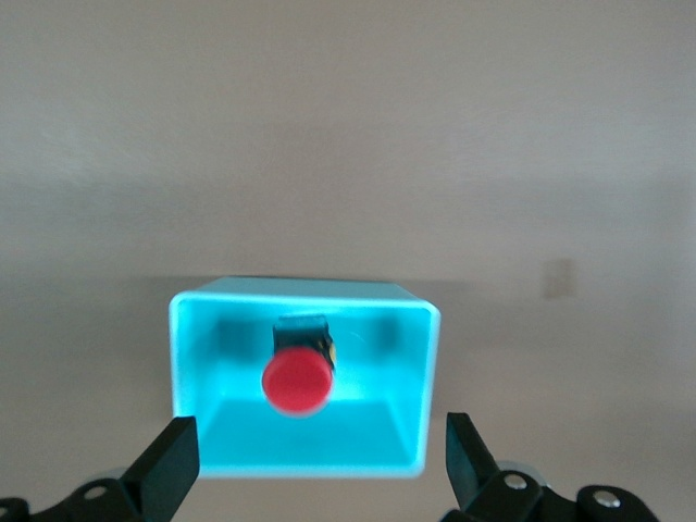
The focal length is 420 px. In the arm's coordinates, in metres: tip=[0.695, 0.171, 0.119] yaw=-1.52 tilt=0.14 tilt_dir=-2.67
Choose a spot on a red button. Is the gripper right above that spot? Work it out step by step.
Red button: at (298, 375)
Where the gripper would land: (325, 309)
Error right in the picture ~ -0.015 m
Error up in the picture ~ -0.012 m
Picture right, in the arm's axes = (cos(yaw), sin(yaw)) = (cos(-1.52), sin(-1.52)) = (0.051, -0.999)
Picture up, in the arm's axes = (-sin(yaw), cos(yaw)) = (0.999, 0.051)
Move = error right * picture right + error up * picture up = -0.015 * (0.051, -0.999) + (-0.012) * (0.999, 0.051) = (-0.013, 0.014) m
New position = tip + move = (0.695, 0.171) + (-0.013, 0.014) = (0.682, 0.185) m
Distance to move = sqrt((-0.013)**2 + 0.014**2) = 0.019 m
Lined up (within 0.02 m)? 0.019 < 0.02, so yes
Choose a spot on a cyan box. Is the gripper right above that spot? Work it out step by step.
Cyan box: at (371, 429)
Where the gripper would land: (325, 309)
Error right in the picture ~ 0.030 m
Error up in the picture ~ -0.082 m
Picture right, in the arm's axes = (cos(yaw), sin(yaw)) = (cos(-1.52), sin(-1.52)) = (0.051, -0.999)
Picture up, in the arm's axes = (-sin(yaw), cos(yaw)) = (0.999, 0.051)
Move = error right * picture right + error up * picture up = 0.030 * (0.051, -0.999) + (-0.082) * (0.999, 0.051) = (-0.080, -0.034) m
New position = tip + move = (0.695, 0.171) + (-0.080, -0.034) = (0.615, 0.137) m
Distance to move = sqrt((-0.080)**2 + (-0.034)**2) = 0.087 m
Lined up (within 0.02 m)? 0.087 >= 0.02, so no
